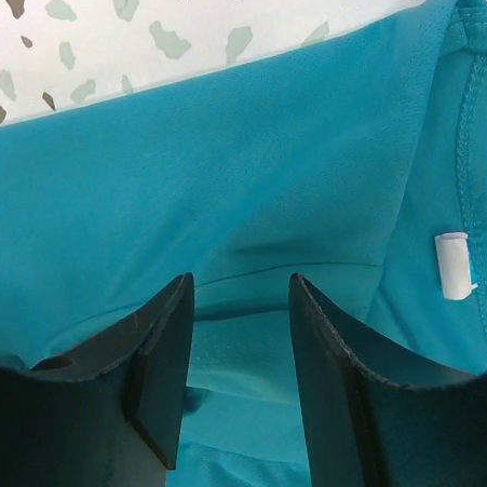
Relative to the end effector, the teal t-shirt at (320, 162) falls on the right.
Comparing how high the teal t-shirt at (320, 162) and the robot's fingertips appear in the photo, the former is higher.
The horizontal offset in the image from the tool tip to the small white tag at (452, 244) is 3 in to the right.
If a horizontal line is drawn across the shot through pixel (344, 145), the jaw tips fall below it.
